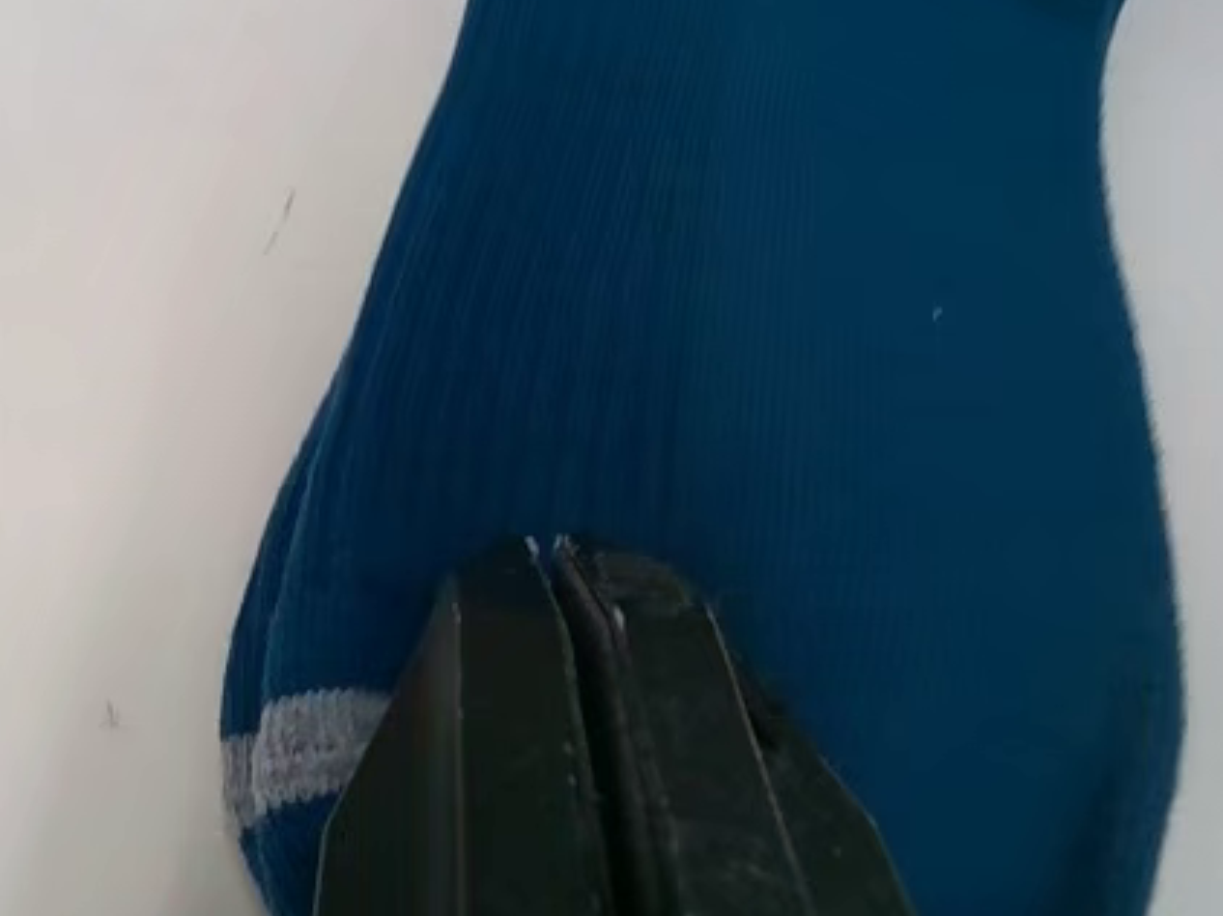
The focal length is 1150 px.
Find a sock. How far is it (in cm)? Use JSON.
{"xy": [746, 297], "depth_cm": 11.4}
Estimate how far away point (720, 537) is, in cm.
10.3
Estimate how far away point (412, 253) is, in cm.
11.3
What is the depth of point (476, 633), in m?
0.073
